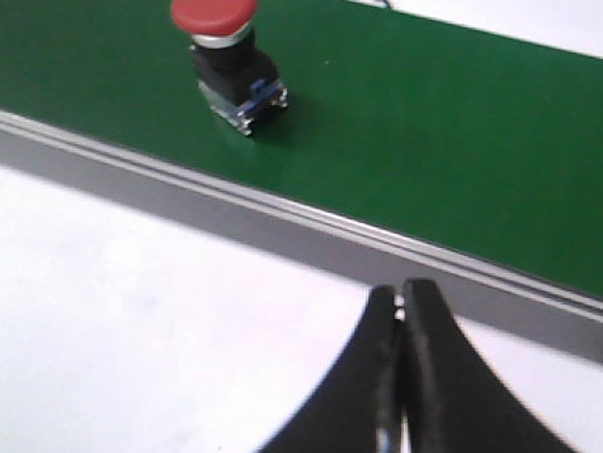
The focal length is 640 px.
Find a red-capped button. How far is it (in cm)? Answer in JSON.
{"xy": [213, 7], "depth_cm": 26.8}
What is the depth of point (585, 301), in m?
0.285
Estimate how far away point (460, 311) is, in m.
0.343
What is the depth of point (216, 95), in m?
0.315
